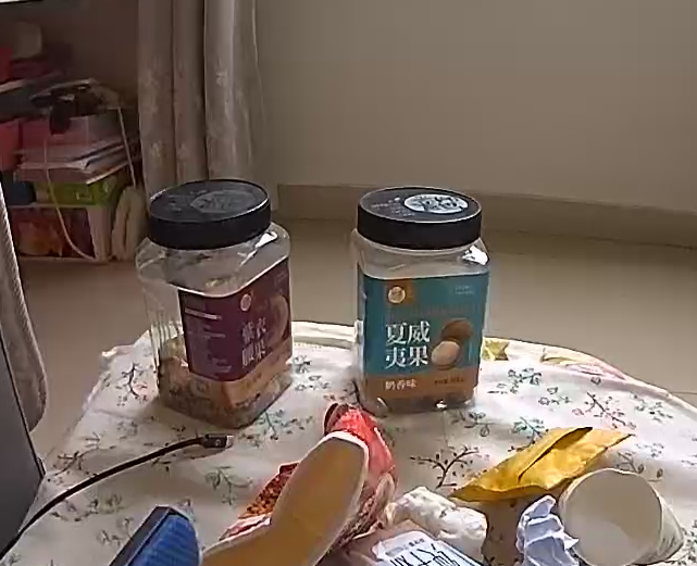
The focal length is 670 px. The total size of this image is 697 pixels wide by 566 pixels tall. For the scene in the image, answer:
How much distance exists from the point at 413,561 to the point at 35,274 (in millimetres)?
1469

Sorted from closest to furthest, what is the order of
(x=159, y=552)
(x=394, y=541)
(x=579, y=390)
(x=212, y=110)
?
(x=159, y=552) → (x=394, y=541) → (x=579, y=390) → (x=212, y=110)

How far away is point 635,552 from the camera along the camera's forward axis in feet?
0.991

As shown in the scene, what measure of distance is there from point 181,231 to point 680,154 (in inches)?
58.73

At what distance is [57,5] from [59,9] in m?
0.011

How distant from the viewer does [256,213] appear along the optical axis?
1.513ft

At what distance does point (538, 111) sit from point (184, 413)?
1.340 metres

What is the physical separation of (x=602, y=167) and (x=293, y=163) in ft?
2.635

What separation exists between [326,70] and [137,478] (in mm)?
1373

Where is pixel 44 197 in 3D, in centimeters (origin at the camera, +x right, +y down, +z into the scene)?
(-73.0, -20.9, 147.3)

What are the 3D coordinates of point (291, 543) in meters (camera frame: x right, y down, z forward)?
(-0.031, 0.126, 0.312)

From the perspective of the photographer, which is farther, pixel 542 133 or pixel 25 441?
pixel 542 133

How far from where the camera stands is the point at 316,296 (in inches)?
53.92

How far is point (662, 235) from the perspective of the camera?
1.626 m

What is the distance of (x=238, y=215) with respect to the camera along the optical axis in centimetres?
45.3

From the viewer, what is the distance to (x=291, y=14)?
1.590 meters

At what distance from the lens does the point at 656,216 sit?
1.616 m

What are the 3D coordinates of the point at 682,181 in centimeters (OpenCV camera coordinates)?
(85.5, -27.6, 157.7)

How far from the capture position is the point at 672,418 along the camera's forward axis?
51.6 centimetres

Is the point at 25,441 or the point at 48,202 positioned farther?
the point at 48,202

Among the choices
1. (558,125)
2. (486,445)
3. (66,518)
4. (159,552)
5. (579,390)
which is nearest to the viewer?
(159,552)

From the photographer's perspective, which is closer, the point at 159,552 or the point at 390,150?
the point at 159,552

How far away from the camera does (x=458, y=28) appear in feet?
5.082
